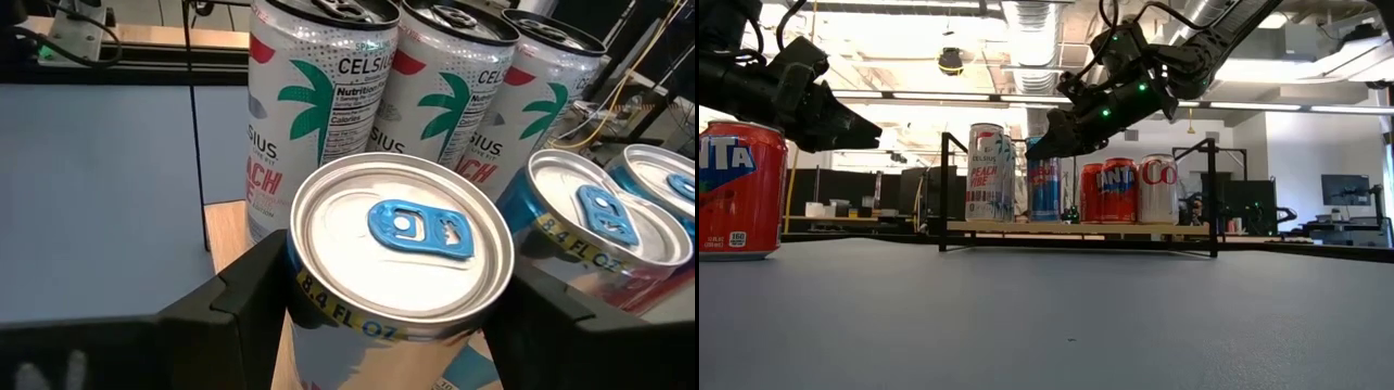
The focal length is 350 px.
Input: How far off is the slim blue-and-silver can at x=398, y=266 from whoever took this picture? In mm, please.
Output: It's about 78 millimeters away.
